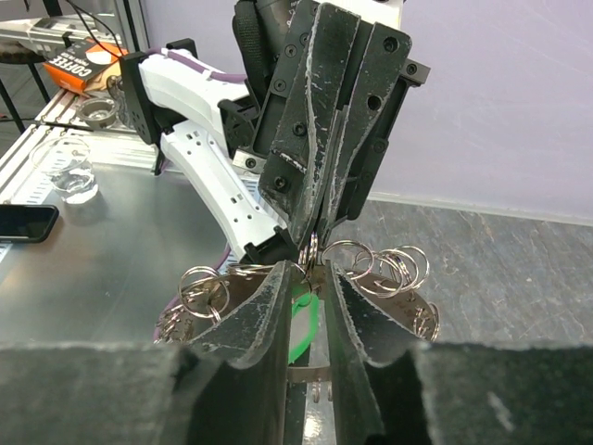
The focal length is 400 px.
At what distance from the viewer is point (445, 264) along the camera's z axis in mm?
690

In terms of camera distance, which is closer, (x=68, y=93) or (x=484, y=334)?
(x=484, y=334)

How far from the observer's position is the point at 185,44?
48.1cm

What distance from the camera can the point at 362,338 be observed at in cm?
7.8

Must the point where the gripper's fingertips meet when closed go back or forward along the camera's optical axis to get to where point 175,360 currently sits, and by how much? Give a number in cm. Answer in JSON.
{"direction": "back", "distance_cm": 11.6}

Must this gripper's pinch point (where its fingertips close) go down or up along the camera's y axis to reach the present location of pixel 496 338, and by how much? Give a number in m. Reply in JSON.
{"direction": "down", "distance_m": 0.163}

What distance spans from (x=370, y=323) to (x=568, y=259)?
2.617 feet

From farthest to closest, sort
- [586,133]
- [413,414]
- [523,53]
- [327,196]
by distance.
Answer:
[586,133], [523,53], [327,196], [413,414]

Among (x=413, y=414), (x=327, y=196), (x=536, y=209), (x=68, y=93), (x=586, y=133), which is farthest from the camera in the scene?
(x=68, y=93)

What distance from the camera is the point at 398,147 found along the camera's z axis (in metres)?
0.76

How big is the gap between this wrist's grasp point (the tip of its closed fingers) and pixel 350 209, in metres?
0.09

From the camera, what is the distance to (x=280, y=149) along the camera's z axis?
0.21m

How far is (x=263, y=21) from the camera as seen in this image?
0.27 meters

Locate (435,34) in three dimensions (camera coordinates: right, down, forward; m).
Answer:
(0.209, -0.283, 0.591)

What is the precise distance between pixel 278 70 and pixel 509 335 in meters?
0.59

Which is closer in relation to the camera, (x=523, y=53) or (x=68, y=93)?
(x=523, y=53)

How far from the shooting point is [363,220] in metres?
0.75

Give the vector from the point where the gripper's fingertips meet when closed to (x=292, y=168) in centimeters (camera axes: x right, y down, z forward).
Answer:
(-0.6, -4.6, 5.7)

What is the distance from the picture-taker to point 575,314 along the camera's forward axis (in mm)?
641

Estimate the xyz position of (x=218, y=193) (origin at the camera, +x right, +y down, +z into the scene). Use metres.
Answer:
(-0.099, -0.037, 0.515)

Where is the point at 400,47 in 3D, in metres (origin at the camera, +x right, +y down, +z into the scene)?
(0.051, -0.086, 0.193)

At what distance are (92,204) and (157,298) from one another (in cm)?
24.0

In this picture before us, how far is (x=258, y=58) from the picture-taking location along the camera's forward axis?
283 mm

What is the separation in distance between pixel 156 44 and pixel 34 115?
1806 millimetres

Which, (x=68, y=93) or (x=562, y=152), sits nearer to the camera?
(x=562, y=152)

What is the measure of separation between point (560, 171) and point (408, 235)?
0.33 m

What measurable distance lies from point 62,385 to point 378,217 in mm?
743
